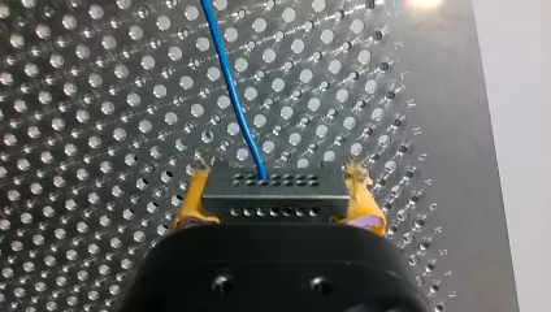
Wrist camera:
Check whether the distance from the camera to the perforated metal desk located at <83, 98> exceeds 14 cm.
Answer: yes
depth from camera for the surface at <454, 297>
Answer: 35 cm
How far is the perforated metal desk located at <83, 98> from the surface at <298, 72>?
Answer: 15 cm
